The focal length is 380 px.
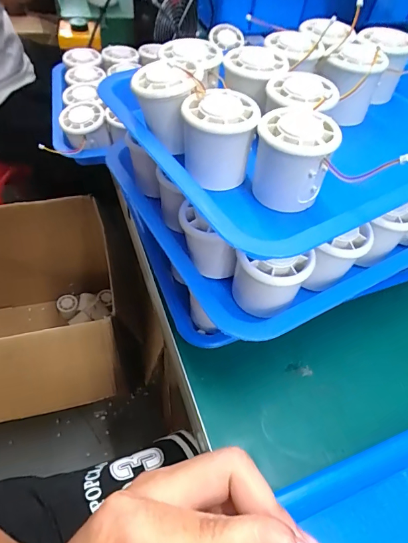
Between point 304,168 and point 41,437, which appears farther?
point 41,437

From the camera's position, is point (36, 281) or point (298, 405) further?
point (36, 281)

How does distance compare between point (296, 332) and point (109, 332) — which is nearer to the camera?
point (296, 332)

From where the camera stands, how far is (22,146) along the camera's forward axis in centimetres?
95.5

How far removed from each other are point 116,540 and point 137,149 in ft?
1.023

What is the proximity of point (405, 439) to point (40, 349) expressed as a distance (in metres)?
0.618

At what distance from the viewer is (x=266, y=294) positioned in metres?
0.294

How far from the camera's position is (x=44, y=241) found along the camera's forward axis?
0.993m

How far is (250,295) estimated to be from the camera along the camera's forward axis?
30.3 cm

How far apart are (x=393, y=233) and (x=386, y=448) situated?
0.548 feet

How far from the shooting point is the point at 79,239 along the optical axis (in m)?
0.999

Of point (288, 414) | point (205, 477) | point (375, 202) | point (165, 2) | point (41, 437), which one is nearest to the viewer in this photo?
point (205, 477)

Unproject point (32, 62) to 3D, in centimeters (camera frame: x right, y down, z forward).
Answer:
(-43.0, -52.5, 96.2)

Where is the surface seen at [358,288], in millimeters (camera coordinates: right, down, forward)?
(121, 13, 300)

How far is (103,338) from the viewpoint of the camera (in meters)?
0.728

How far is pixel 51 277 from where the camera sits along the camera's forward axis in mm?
1095

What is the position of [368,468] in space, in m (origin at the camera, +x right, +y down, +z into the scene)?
(0.121, 0.146, 0.283)

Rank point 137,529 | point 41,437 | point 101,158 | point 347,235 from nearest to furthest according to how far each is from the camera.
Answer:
1. point 137,529
2. point 347,235
3. point 101,158
4. point 41,437

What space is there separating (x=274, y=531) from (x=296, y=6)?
0.993m

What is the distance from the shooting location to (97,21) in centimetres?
70.0

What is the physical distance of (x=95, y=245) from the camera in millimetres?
1025

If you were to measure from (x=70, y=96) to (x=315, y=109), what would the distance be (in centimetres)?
37.9
